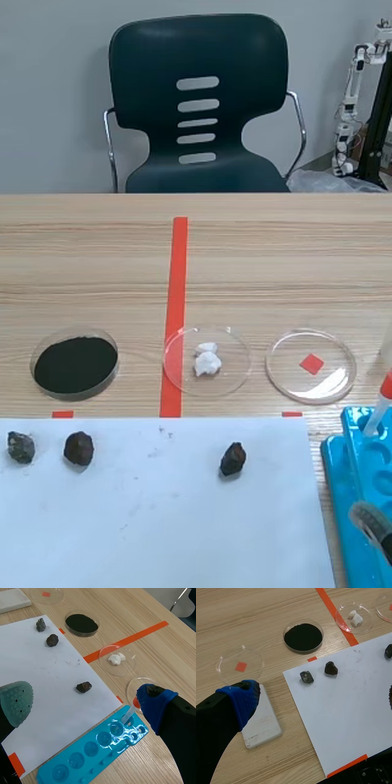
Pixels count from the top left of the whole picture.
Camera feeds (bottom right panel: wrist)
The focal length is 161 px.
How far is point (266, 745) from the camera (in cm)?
27.5
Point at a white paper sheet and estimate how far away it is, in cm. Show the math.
Pixel: (359, 706)
Opposite edges: (350, 647), (391, 746)
Size in the image = √((391 - 350)² + (746 - 647)²) = 107 px
Real size ≈ 21.2 cm
Distance from the camera = focal length · real size / size in the image = 161 · 21.2 / 107 = 31.9 cm
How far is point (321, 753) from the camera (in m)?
0.271
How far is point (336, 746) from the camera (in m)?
0.277
